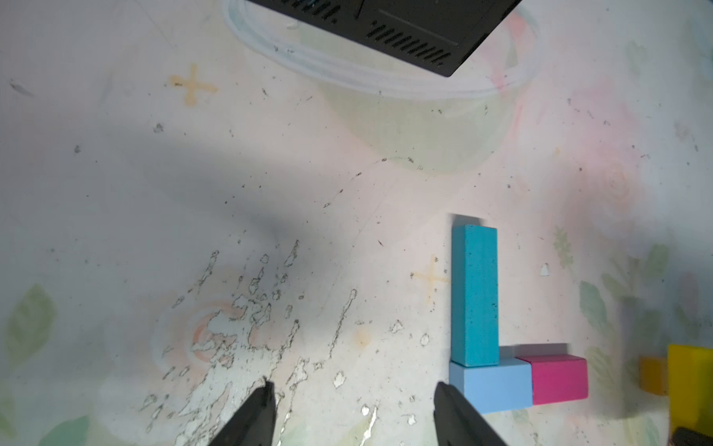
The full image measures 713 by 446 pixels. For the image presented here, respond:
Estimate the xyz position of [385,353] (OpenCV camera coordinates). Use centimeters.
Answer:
(1.9, 7.9, 16.8)

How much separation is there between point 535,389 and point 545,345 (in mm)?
41

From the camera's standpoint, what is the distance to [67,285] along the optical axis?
0.409 ft

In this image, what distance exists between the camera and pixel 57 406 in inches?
4.63

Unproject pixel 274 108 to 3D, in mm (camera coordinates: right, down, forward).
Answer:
(-50, -65, 166)

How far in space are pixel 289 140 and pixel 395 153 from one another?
73 millimetres

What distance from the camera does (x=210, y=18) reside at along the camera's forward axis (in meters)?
0.16

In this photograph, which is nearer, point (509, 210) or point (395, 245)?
point (395, 245)

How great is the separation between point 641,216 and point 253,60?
37.5 cm

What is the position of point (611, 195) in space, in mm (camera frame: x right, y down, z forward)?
(245, -25, 257)

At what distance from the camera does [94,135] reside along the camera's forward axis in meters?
0.14

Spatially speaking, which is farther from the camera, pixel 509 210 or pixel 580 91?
pixel 580 91

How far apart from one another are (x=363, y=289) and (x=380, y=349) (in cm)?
3.8

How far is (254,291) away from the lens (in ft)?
0.49

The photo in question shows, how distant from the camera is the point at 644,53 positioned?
0.997ft

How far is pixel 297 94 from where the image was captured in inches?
6.76

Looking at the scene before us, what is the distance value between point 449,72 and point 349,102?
0.09 meters

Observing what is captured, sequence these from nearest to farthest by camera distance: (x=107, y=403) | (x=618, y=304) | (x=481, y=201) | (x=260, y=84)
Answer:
(x=107, y=403), (x=260, y=84), (x=481, y=201), (x=618, y=304)

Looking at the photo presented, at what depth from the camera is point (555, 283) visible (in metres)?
0.22

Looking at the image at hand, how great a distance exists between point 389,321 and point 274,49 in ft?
0.58

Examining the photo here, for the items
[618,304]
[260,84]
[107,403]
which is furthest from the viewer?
[618,304]

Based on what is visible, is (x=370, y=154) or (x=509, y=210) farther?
(x=509, y=210)

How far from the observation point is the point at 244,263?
150 mm
